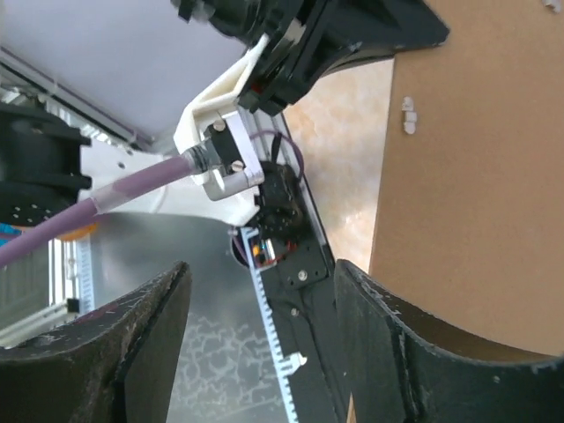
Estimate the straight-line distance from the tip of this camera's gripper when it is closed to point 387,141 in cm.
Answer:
11.2

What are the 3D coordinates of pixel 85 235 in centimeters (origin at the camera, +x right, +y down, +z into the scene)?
(-41.4, 5.1, 79.1)

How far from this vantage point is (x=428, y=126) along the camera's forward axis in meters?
0.228

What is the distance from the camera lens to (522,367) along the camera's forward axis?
0.042 m

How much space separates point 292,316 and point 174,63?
45.9 cm

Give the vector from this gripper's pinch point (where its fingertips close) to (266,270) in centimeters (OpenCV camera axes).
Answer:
(-1.6, 7.0, 43.9)

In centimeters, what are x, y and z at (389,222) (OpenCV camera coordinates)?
(5.9, 0.6, 21.1)

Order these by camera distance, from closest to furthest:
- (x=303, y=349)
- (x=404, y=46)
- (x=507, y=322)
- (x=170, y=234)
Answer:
(x=404, y=46), (x=507, y=322), (x=303, y=349), (x=170, y=234)

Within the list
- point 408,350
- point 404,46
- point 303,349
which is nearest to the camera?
point 408,350

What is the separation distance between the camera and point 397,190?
0.215 m

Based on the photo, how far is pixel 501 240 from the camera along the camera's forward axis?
0.808ft

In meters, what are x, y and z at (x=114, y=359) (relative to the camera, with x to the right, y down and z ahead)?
(-0.034, 0.030, 0.075)

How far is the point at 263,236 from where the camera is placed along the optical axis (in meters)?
0.602

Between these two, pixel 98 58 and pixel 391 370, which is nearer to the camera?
pixel 391 370

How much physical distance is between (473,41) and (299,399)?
45.9 cm

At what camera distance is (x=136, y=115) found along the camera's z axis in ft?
2.363

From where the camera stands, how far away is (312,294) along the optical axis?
0.549 meters

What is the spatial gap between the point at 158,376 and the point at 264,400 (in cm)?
47.8

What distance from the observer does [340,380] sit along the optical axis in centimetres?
49.9

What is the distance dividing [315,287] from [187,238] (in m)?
0.258

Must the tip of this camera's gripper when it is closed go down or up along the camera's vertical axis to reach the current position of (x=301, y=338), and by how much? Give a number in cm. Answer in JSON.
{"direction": "down", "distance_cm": 15.7}

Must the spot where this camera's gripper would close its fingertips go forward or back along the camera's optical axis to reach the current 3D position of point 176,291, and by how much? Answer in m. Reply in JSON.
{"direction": "back", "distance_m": 0.026}

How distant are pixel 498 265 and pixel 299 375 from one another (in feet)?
1.163

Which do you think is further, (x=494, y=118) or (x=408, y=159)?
(x=494, y=118)

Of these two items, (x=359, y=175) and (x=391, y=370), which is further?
(x=359, y=175)

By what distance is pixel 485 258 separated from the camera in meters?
0.239

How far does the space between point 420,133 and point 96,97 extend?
60.8cm
